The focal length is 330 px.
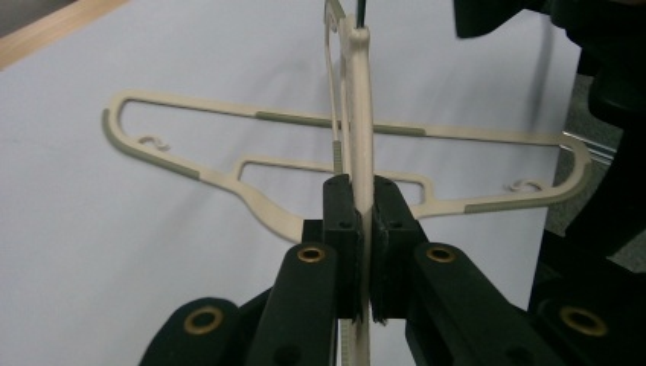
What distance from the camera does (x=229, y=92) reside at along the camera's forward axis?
1.027 feet

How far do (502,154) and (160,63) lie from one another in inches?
13.22

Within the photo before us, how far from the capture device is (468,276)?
2.53 inches

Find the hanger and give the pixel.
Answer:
[364,144]

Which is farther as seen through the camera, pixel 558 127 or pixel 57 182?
pixel 558 127

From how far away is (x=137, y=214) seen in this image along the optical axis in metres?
0.237

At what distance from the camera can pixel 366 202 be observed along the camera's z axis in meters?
0.090

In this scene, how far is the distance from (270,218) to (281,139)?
0.077 m

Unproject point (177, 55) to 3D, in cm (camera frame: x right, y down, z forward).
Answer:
(-15.2, -13.3, 34.3)

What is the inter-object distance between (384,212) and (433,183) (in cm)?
18.7

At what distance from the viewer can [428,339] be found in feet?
0.227

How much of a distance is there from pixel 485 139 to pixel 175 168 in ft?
0.844

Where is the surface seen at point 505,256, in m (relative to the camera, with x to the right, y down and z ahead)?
(0.124, 0.051, 0.225)

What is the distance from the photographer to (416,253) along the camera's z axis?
7.2 centimetres

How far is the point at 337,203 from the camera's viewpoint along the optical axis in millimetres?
91

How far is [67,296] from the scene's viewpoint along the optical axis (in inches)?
8.02

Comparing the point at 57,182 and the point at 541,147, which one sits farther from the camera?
the point at 541,147

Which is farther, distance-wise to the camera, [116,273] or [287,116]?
[287,116]
